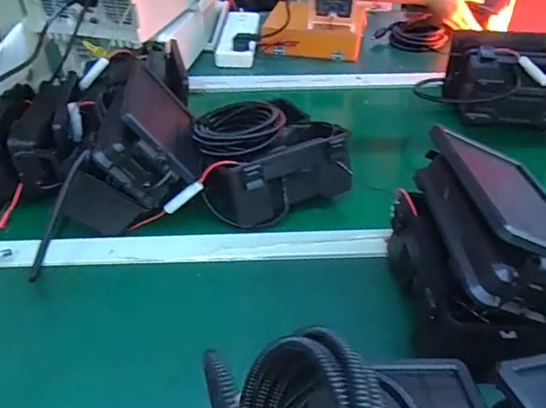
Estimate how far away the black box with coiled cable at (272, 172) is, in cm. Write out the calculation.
Opposite edges: (203, 164), (350, 164)
Actual size ≈ 19.5 cm
Apparent size = 350 - 203 = 147 px
Focal length ≈ 480 px
Depth = focal length × actual size / apparent size = 480 × 19.5 / 147 = 63.7 cm
